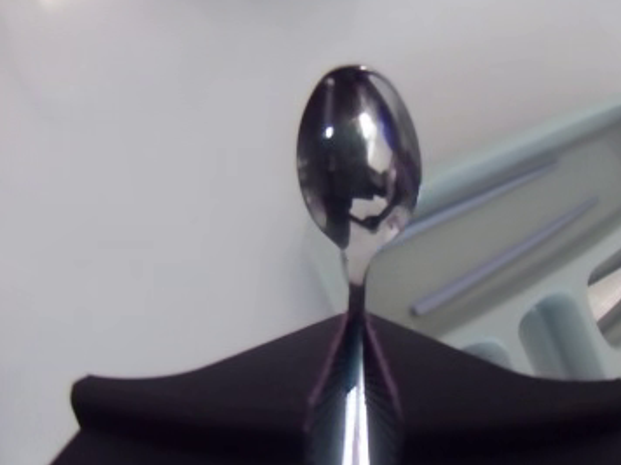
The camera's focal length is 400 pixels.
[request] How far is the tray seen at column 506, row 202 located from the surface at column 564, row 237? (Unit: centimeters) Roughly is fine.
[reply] 5
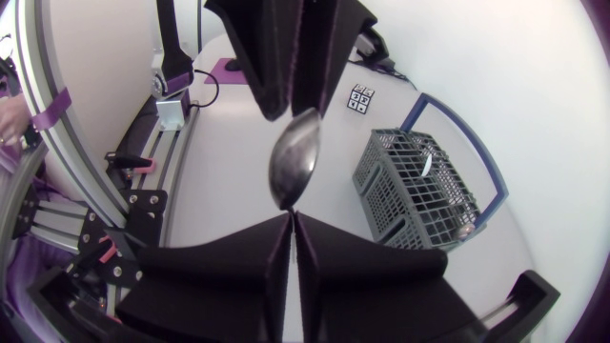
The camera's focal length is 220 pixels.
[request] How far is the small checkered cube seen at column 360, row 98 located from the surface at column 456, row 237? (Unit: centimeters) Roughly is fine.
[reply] 47
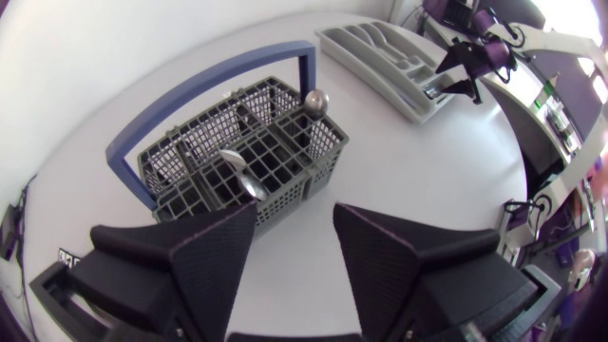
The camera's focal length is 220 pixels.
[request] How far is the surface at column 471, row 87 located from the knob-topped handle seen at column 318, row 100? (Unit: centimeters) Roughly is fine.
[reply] 36
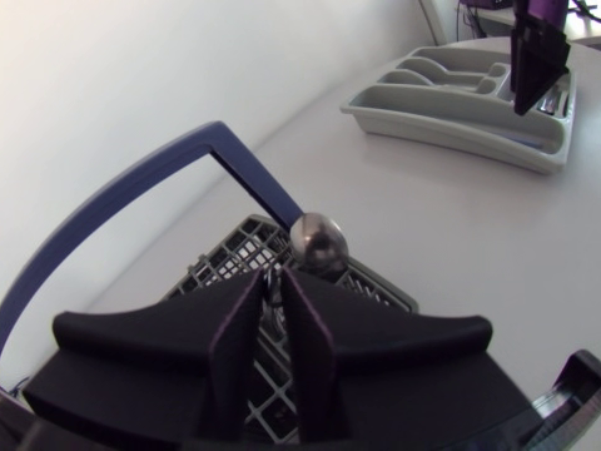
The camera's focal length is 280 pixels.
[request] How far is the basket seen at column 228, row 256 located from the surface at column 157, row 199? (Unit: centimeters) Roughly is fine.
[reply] 44
